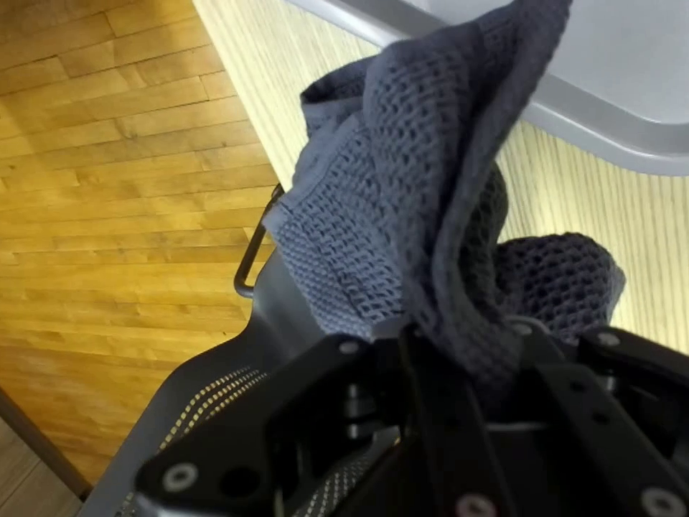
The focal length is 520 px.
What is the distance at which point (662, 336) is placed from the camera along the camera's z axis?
12.87 inches

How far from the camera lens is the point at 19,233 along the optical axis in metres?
1.82

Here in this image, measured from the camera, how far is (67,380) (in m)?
2.44

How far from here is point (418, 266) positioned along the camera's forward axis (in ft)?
0.40

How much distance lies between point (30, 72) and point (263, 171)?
2.190 feet

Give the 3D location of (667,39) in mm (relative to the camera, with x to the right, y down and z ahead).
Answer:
(142, -96, 229)

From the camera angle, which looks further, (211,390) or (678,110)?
(211,390)

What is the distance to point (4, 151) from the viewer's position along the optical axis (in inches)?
62.23

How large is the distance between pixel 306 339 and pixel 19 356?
2161mm

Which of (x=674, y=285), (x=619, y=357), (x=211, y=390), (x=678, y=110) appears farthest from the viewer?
(x=211, y=390)

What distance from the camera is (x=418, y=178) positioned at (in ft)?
0.41

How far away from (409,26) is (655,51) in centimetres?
11.1

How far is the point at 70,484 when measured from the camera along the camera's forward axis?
3090mm

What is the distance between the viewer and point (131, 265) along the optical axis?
1.71 m

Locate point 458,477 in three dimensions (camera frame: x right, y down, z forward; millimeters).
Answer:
(16, 31, 75)

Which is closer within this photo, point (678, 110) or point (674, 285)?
point (678, 110)

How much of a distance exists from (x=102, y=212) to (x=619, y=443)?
1716mm

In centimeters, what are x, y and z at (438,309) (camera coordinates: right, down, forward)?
(2.1, 1.1, 11.7)

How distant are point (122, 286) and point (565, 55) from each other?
1793 millimetres

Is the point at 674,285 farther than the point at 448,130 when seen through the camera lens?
Yes

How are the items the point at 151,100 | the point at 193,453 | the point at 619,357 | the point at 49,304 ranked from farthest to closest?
the point at 49,304, the point at 151,100, the point at 619,357, the point at 193,453

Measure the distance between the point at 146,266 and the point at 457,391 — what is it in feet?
5.64

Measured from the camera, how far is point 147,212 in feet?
5.02
